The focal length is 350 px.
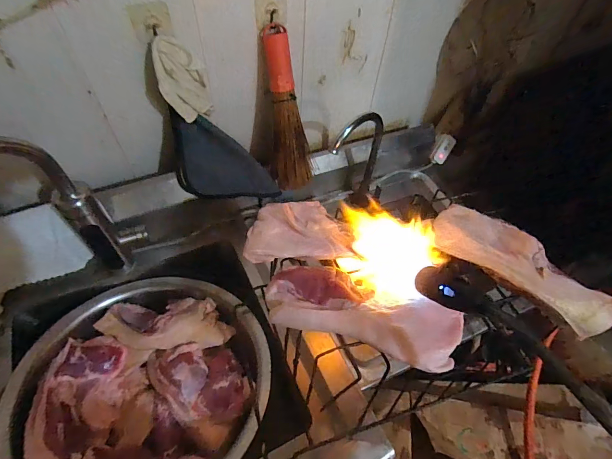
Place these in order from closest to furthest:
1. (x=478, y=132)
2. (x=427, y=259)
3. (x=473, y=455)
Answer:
(x=427, y=259) → (x=473, y=455) → (x=478, y=132)

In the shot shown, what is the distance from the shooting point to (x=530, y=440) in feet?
2.33

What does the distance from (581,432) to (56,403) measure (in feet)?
3.33

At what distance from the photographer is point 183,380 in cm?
60.8

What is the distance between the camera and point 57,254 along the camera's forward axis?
657mm

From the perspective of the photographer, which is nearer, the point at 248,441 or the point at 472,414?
the point at 248,441

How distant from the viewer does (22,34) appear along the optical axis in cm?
48.7

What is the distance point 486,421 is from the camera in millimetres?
744

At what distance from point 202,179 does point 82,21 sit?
0.30 metres

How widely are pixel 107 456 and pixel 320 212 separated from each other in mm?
515

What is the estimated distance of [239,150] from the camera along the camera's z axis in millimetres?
707

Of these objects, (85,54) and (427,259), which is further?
(85,54)

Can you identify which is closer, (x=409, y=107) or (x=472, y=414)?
(x=472, y=414)

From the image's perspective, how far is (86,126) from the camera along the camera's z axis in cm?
64.3

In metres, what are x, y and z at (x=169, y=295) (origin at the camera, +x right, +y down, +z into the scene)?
(-0.295, 0.144, 0.750)

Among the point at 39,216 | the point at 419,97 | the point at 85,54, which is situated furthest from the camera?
the point at 419,97

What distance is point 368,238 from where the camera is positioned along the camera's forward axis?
47.0 centimetres

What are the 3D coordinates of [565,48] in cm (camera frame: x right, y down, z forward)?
(75.9, -52.9, 101.7)

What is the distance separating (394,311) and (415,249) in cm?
10.6

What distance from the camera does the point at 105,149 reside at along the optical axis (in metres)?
0.69

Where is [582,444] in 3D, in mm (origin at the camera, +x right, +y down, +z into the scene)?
(580, 450, 727)

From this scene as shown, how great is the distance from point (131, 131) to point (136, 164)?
7.6 cm

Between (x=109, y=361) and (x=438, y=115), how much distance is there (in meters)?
0.99
